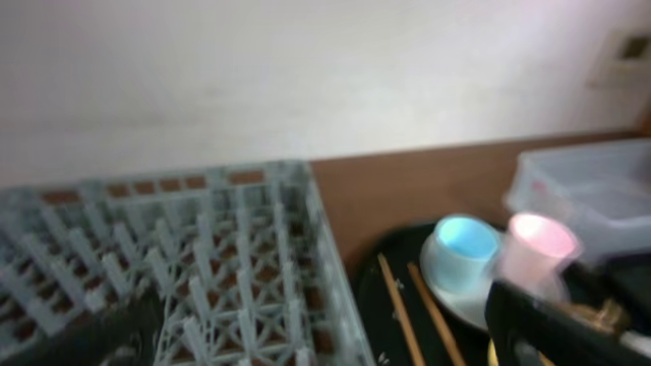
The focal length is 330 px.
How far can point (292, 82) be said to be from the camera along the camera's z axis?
637 millimetres

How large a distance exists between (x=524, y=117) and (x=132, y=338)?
3.098 ft

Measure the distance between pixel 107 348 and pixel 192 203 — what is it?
0.518m

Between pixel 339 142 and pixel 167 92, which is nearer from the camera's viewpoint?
pixel 167 92

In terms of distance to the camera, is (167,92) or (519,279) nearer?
(519,279)

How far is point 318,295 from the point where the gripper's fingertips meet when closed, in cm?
39.6

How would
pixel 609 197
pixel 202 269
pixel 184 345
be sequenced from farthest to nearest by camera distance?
pixel 609 197 > pixel 202 269 > pixel 184 345

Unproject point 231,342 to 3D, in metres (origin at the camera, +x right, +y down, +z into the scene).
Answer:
(-0.118, 0.197, 0.407)

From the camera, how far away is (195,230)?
558 mm

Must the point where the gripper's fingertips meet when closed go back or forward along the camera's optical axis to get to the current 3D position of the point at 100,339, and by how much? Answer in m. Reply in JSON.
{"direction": "back", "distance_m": 0.025}

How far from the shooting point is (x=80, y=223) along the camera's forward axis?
532mm

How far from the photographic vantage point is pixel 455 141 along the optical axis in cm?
81.7

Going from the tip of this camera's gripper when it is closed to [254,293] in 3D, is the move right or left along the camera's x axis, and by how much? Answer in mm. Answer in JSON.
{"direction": "left", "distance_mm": 100}

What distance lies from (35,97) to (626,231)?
93.3 centimetres

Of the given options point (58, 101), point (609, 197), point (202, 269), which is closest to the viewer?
point (202, 269)

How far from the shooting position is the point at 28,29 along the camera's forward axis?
0.492 metres

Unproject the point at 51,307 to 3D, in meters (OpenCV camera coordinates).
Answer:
(-0.370, 0.167, 0.440)

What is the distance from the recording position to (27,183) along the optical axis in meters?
0.625

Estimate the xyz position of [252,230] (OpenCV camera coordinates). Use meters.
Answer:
(-0.126, 0.080, 0.565)

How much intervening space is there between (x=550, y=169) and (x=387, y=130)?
32.7cm

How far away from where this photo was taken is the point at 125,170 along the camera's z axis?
2.153 feet

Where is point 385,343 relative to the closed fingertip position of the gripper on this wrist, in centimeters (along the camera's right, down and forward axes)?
(7.6, 17.1, 32.6)

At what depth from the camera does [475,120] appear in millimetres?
794

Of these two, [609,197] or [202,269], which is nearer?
[202,269]

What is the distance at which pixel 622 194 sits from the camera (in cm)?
68.1

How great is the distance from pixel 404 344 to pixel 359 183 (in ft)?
1.153

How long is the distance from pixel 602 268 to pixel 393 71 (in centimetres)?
48.9
